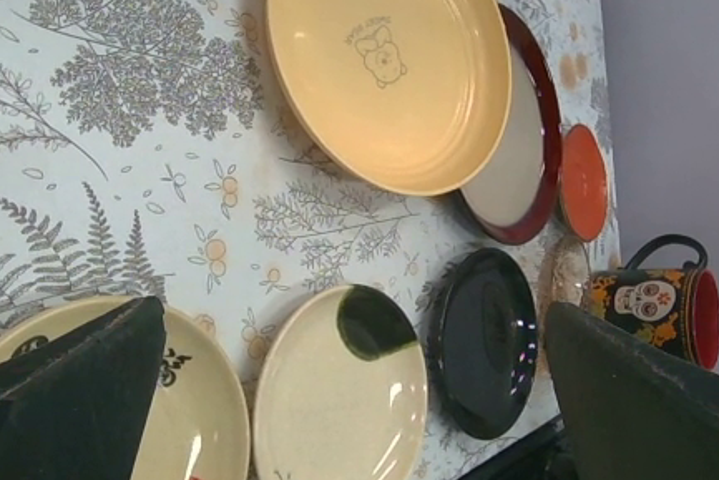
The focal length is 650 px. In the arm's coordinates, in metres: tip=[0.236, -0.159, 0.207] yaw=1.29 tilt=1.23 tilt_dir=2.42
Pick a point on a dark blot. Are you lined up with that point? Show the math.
Dark blot: at (377, 329)
Spot straight below the gripper: (12, 317)
Gap right in the image ≈ 0.223 m
Gap up in the image ≈ -0.004 m
Image right, in the arm's axes = (cos(yaw), sin(yaw)) = (cos(1.29), sin(1.29)) = (0.277, 0.961)
Image up, in the arm's axes = (-sin(yaw), cos(yaw)) = (-0.961, 0.277)
Move = gap right × image right + gap up × image up = 0.223 × (0.277, 0.961) + (-0.004) × (-0.961, 0.277) = (0.066, 0.213) m
Goal = tip + move = (0.236, -0.159) + (0.066, 0.213) = (0.302, 0.054) m
Length of the move = √(0.066² + 0.213²) = 0.223 m
Lined up (within 0.02 m)? 0.223 ≥ 0.02, so no
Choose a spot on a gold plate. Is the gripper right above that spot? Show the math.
Gold plate: at (389, 45)
Spot straight below the gripper: (12, 317)
Gap right in the image ≈ 0.217 m
Gap up in the image ≈ 0.184 m
Image right, in the arm's axes = (cos(yaw), sin(yaw)) = (cos(1.29), sin(1.29)) = (0.277, 0.961)
Image up, in the arm's axes = (-sin(yaw), cos(yaw)) = (-0.961, 0.277)
Move = gap right × image right + gap up × image up = 0.217 × (0.277, 0.961) + 0.184 × (-0.961, 0.277) = (-0.117, 0.260) m
Goal = tip + move = (0.236, -0.159) + (-0.117, 0.260) = (0.119, 0.101) m
Length of the move = √((-0.117)² + 0.260²) = 0.285 m
Lined up (within 0.02 m)? 0.285 ≥ 0.02, so no
